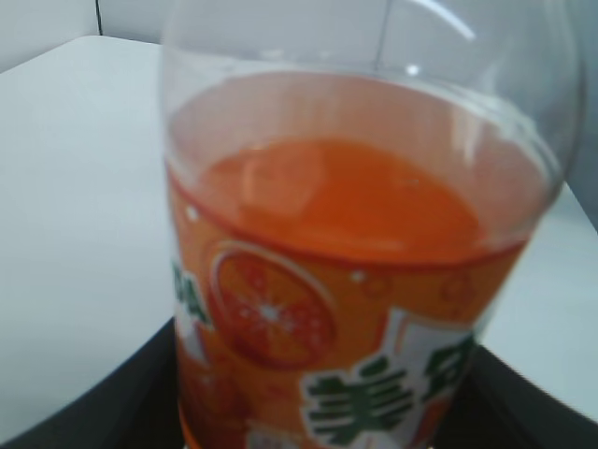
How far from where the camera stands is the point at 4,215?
0.30 m

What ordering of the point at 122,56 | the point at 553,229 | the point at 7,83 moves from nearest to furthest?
the point at 553,229 < the point at 7,83 < the point at 122,56

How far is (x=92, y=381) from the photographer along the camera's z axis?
213mm

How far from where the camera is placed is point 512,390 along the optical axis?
0.08 meters

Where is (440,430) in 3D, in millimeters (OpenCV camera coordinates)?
(31, 48, 101)

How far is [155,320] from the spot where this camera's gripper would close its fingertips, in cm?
14.9

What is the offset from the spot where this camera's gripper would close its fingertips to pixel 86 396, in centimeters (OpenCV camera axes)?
(-4.0, -0.3, -3.9)

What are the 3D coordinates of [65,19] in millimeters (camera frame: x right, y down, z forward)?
(-301, -245, 599)

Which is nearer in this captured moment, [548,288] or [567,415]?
[567,415]

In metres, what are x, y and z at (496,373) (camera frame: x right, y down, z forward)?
(0.037, 0.031, 0.087)

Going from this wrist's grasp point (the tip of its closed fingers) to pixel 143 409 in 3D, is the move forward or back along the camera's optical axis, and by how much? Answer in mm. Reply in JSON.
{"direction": "back", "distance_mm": 40}

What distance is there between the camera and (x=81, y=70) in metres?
0.53

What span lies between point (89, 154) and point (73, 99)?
120mm

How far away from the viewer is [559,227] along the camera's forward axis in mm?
348

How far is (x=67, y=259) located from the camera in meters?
0.28

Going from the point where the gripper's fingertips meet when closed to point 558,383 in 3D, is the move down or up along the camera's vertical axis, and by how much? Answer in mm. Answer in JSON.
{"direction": "down", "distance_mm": 52}

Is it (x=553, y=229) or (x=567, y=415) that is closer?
(x=567, y=415)

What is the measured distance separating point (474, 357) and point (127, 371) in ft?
0.22

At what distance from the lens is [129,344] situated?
23.0cm

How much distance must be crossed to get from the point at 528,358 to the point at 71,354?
23.1 cm

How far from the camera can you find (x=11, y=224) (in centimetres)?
29.9

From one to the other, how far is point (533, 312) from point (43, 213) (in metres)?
0.32

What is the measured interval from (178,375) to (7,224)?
0.851 ft

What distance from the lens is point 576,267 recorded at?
12.27 inches

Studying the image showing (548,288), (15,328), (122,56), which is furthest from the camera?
(122,56)

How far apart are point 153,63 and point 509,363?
514 mm
